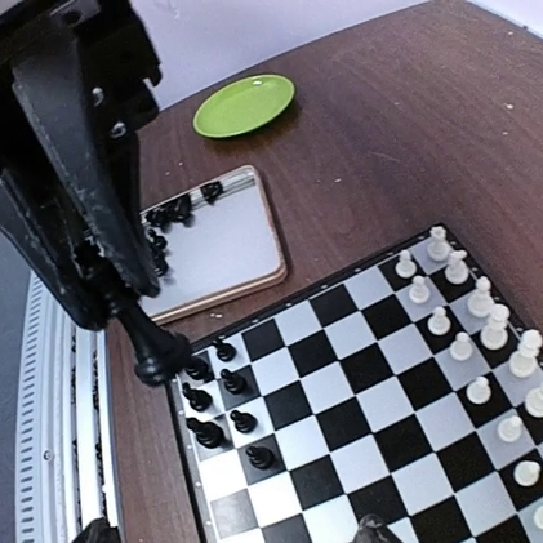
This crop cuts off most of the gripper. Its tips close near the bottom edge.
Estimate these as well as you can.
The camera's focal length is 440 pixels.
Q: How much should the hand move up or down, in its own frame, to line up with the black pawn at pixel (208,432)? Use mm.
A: 126 mm down
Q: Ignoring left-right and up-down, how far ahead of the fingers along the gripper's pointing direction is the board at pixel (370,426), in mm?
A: 163 mm
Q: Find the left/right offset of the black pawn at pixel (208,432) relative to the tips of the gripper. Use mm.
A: 17 mm left
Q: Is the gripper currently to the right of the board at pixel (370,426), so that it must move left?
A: No
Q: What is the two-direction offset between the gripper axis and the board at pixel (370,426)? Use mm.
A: 96 mm right; 101 mm down
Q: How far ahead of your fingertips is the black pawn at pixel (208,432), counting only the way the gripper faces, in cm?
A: 19.1 cm
